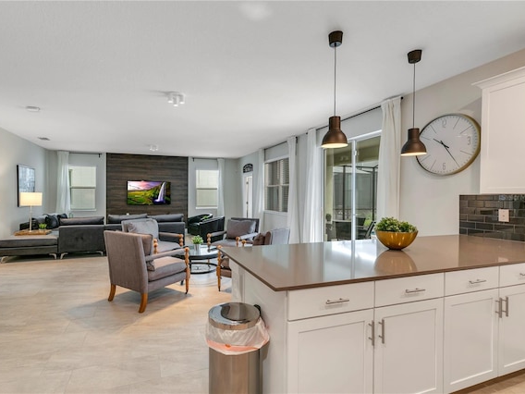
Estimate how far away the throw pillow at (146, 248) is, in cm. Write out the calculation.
Opposite edges: (143, 234), (152, 261)
Actual size ≈ 33.1 cm
Size in pixels = √((152 - 143)² + (261 - 234)²) = 28 px
Focal length ≈ 290 px
Distance = focal length · actual size / size in pixels = 290 · 33.1 / 28 = 342.8 cm
